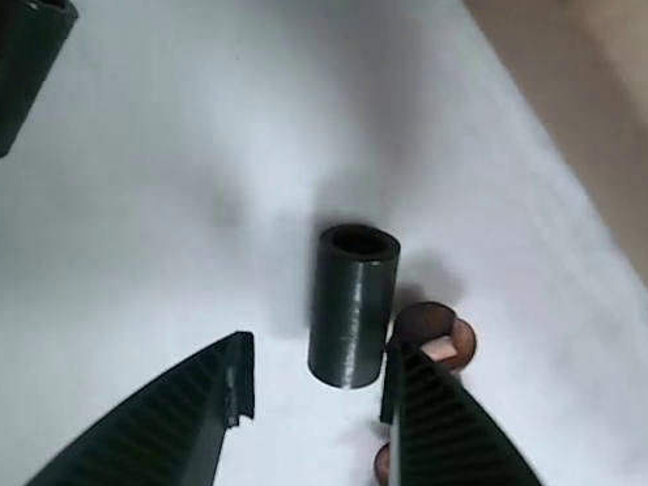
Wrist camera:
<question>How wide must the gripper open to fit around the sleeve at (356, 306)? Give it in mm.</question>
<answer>17 mm</answer>
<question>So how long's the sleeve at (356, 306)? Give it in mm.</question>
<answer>35 mm</answer>
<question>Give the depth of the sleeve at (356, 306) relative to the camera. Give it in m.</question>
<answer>0.118 m</answer>
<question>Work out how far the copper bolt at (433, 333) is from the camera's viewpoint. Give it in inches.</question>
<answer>5.2 in</answer>
